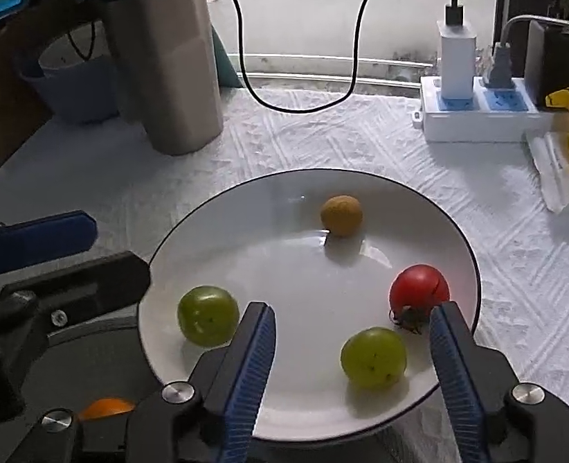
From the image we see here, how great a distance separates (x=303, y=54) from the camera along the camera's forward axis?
6.166ft

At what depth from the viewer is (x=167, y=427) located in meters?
0.073

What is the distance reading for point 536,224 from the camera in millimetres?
243

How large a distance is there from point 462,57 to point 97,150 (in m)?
0.347

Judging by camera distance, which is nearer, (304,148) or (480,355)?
(480,355)

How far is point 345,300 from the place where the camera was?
0.750 ft

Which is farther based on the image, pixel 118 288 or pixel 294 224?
pixel 294 224

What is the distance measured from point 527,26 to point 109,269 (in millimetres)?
375

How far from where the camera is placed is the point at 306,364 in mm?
206

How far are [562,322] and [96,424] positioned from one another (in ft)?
0.727

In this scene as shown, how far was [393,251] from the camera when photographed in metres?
0.245

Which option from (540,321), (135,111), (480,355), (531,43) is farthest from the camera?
(135,111)

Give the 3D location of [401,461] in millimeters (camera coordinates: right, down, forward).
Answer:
(48, 104, 166)

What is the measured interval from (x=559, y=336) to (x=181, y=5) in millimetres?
329

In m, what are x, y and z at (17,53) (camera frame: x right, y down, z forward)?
(-0.320, -0.194, 0.394)

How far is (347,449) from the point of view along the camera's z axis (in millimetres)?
176

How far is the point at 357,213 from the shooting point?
252 millimetres

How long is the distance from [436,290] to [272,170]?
0.589 feet

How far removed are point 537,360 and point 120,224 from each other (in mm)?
294

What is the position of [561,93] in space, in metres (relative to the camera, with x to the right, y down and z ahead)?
(0.198, -0.099, 0.250)

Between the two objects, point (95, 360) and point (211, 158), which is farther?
point (211, 158)

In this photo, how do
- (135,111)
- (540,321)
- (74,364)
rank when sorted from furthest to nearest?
(135,111), (74,364), (540,321)

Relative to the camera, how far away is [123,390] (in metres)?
0.216
